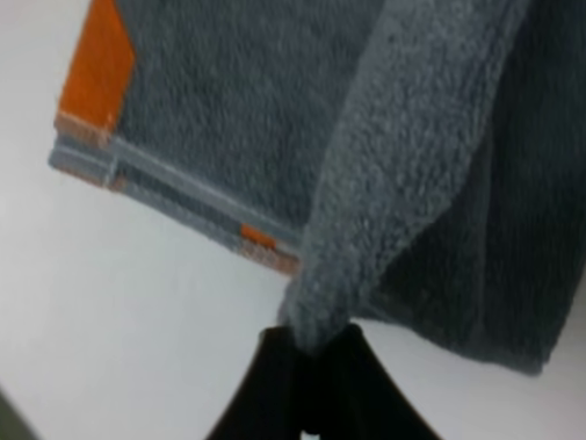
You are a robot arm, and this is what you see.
distance from camera to the spot at (x=576, y=69) (cm):
23
the spot at (x=507, y=406) z distance from camera (cm):
26
the spot at (x=446, y=433) distance from viewpoint (cm):
26
distance from camera to the spot at (x=82, y=282) (cm):
24
the spot at (x=17, y=312) z distance from camera (cm):
24
est. distance the spot at (x=446, y=433) to the spot at (x=555, y=34) (cm):
14
